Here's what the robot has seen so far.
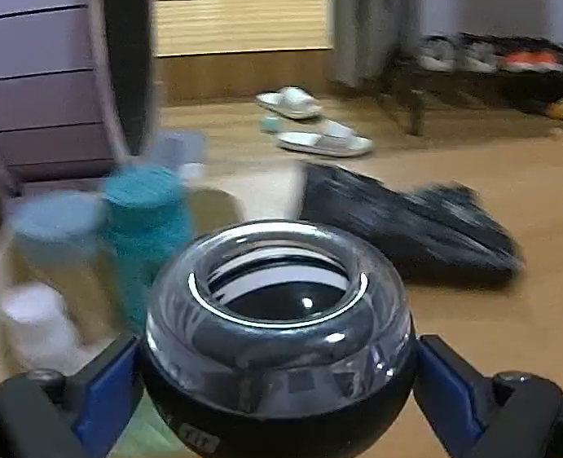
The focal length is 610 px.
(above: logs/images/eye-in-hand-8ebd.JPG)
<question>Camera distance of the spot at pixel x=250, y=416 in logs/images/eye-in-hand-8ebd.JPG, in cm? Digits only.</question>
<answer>11.9</answer>
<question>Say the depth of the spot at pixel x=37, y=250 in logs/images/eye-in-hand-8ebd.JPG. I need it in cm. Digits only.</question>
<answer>30.2</answer>
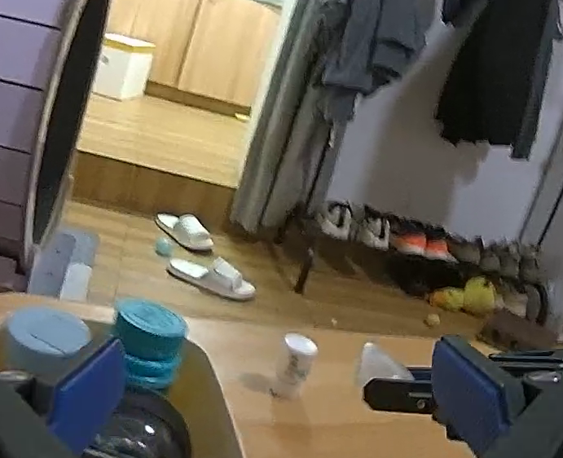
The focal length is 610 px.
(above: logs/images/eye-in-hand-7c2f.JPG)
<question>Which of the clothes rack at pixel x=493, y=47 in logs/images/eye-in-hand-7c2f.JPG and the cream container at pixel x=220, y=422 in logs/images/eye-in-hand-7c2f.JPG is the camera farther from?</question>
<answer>clothes rack</answer>
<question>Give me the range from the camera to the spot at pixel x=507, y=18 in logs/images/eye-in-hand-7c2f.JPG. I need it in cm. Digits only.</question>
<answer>180.5</answer>
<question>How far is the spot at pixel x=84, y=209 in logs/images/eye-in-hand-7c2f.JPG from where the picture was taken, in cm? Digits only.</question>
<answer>206.6</answer>
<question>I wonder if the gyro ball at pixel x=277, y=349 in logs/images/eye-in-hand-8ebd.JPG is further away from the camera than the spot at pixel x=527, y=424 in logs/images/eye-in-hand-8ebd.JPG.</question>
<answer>Yes</answer>
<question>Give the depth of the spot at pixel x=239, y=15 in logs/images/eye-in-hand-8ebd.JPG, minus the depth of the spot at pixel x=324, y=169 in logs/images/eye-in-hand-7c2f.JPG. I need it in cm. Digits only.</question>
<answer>57.4</answer>
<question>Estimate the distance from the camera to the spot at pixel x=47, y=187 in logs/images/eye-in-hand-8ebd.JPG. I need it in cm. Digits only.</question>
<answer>122.2</answer>
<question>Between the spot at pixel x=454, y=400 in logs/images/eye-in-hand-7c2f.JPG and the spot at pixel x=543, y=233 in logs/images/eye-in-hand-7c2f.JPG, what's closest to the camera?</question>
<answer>spot at pixel x=454, y=400 in logs/images/eye-in-hand-7c2f.JPG</answer>
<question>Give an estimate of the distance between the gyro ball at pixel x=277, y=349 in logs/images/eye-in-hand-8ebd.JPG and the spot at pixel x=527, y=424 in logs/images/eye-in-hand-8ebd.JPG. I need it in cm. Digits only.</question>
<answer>5.3</answer>
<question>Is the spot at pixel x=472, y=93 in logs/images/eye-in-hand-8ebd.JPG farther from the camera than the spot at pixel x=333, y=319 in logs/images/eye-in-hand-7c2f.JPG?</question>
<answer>Yes</answer>
